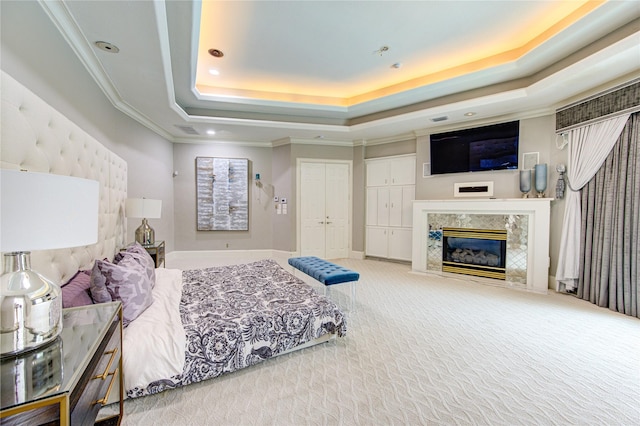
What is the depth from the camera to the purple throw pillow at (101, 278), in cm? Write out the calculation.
Edge pixels: (99, 259), (100, 303)
Physical span across the line of sight ≈ 27.2 cm
Apparent span = √((100 − 99)² + (303 − 259)²) = 44 px
Focal length ≈ 270 px
Depth = focal length × physical span / apparent span = 270 × 27.2 / 44 = 166.9 cm
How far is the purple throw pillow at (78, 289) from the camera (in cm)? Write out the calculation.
Edge pixels: (79, 270), (78, 306)
Physical span across the line of sight ≈ 21.7 cm
Apparent span = √((79 − 78)² + (306 − 270)²) = 36 px
Depth = focal length × physical span / apparent span = 270 × 21.7 / 36 = 162.8 cm
